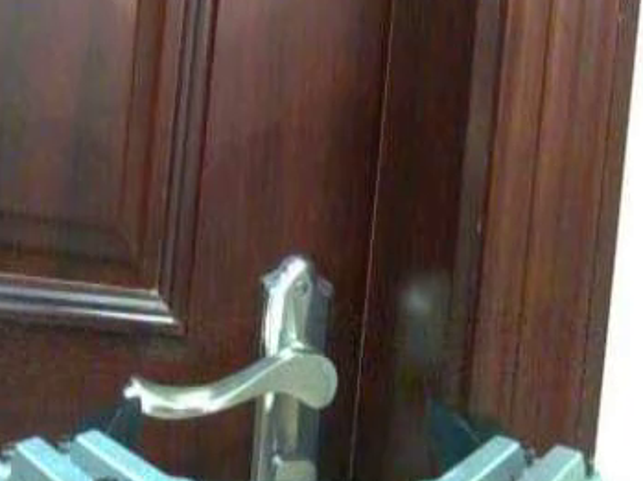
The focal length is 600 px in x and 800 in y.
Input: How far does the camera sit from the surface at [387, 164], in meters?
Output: 0.369 meters
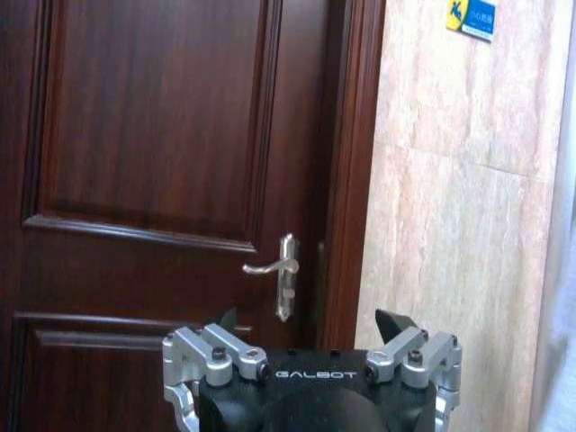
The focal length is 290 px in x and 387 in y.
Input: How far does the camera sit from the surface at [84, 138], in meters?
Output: 0.549 meters
